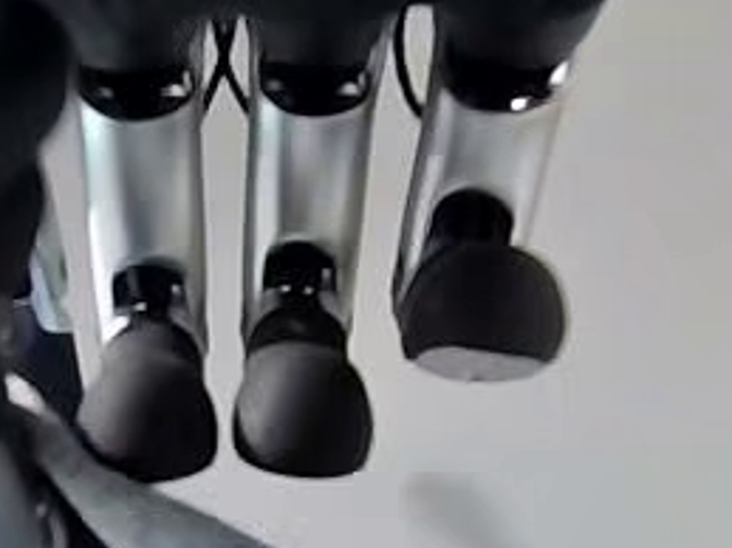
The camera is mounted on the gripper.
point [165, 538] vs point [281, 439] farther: point [281, 439]
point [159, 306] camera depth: 14 cm
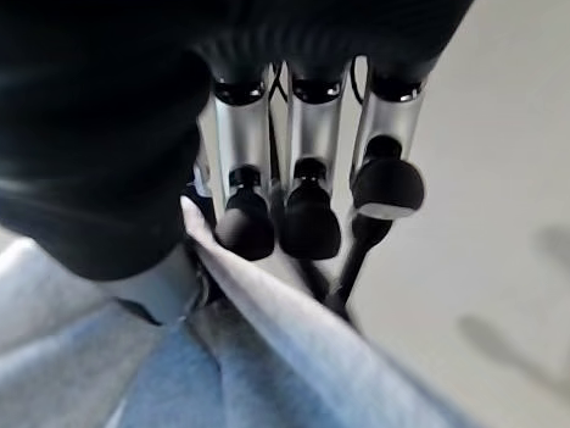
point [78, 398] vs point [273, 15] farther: point [78, 398]
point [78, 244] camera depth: 7 cm
